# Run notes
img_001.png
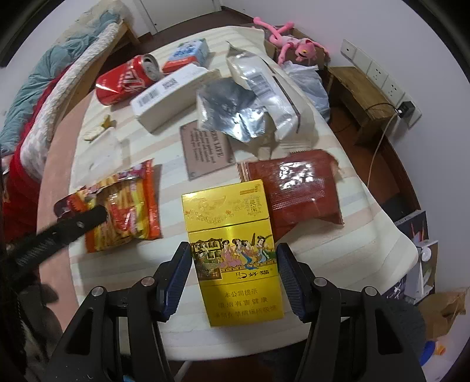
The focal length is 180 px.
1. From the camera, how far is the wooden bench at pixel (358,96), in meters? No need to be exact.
0.43 m
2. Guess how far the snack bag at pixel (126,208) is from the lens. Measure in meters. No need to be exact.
0.16 m
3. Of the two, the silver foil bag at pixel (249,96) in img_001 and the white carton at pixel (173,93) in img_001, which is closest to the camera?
the silver foil bag
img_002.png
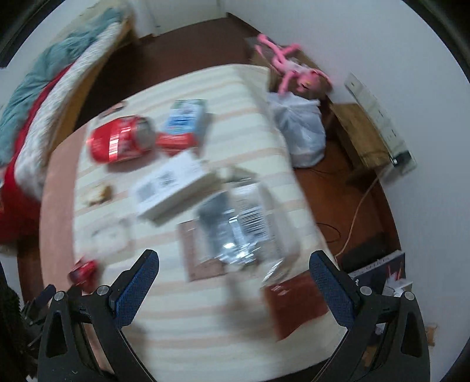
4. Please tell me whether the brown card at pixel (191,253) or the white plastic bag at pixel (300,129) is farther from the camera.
the white plastic bag
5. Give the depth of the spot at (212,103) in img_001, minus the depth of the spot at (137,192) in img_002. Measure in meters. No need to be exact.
-0.06 m
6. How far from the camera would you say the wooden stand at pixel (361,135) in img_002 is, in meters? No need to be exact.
0.50 m
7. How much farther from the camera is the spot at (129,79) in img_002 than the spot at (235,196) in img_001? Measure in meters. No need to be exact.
0.96 m
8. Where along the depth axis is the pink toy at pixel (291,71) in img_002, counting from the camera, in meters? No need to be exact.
0.60 m
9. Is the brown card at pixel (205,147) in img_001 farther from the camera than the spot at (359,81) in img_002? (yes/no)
no
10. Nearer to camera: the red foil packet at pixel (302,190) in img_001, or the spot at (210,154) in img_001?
the red foil packet at pixel (302,190) in img_001
